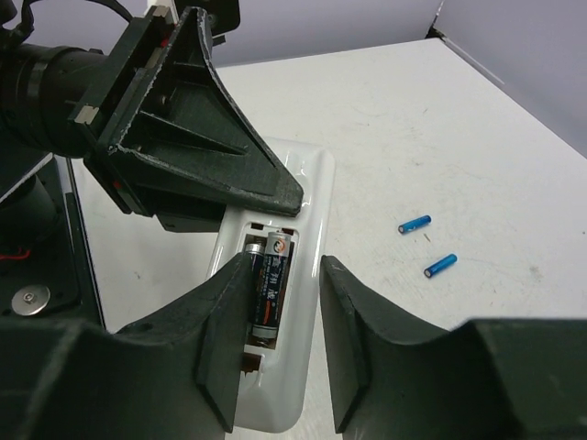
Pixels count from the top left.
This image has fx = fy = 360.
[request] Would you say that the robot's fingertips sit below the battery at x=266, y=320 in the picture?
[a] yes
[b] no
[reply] b
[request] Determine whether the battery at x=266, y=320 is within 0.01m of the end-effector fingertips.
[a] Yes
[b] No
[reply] b
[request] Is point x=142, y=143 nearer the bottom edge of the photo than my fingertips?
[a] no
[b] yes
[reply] a
